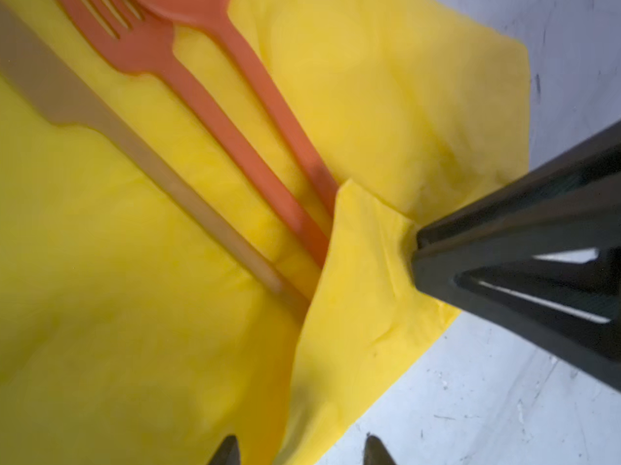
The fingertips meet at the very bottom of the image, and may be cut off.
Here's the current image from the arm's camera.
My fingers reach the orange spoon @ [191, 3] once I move 0.033 m to the left, 0.110 m up and 0.061 m forward.
